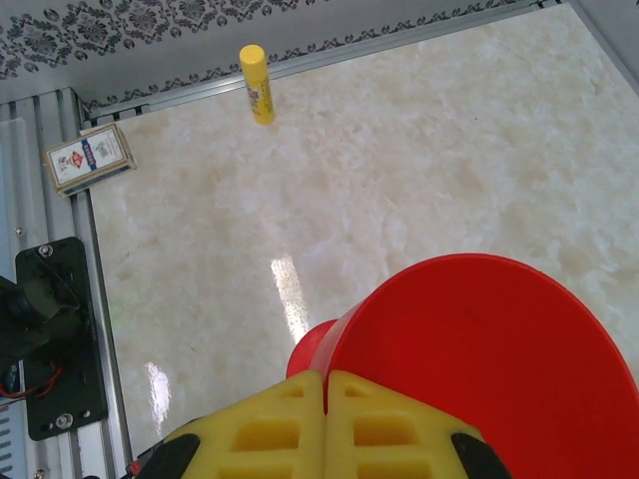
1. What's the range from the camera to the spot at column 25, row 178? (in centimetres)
About 46.8 centimetres from the camera.
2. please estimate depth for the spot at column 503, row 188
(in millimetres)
Roughly 468 millimetres from the viewpoint.
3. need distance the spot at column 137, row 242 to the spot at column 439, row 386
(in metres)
approx 0.392 metres
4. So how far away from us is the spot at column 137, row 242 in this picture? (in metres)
About 0.442 metres from the camera.
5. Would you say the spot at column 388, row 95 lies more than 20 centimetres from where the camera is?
yes
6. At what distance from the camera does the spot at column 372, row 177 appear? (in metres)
Close to 0.472 metres.
